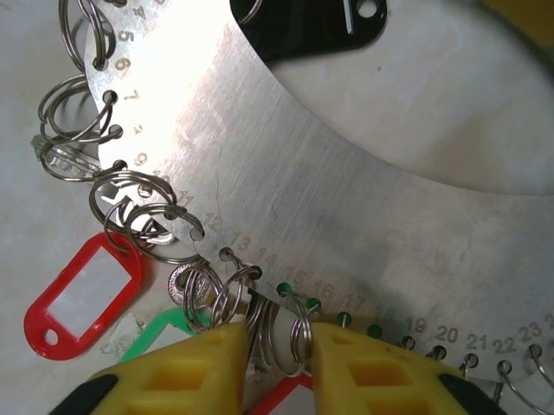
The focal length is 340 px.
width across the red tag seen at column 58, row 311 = 2.2cm.
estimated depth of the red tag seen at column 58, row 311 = 10.8cm.
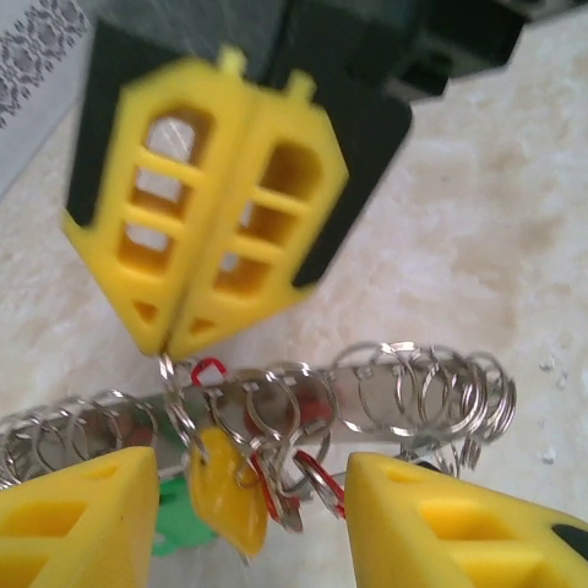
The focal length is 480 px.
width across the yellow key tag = 1.6cm.
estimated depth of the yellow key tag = 11.2cm.
